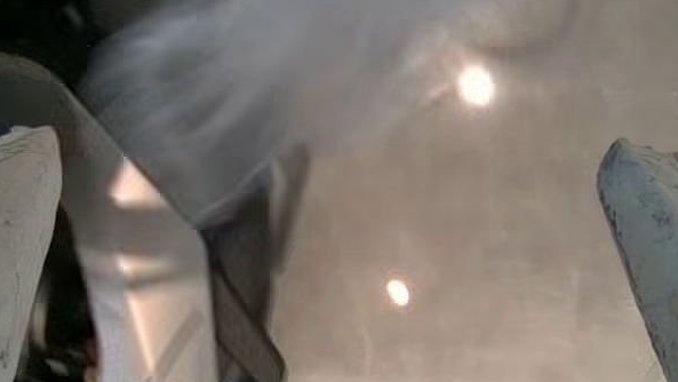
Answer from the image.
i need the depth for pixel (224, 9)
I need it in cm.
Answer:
65.5 cm
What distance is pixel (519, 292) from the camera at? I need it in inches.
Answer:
29.4 in
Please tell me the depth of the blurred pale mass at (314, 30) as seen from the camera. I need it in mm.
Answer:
653 mm
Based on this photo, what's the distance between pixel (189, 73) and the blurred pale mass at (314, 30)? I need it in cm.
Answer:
12.8 cm
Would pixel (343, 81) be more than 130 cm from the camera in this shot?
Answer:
no
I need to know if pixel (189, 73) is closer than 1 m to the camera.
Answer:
yes
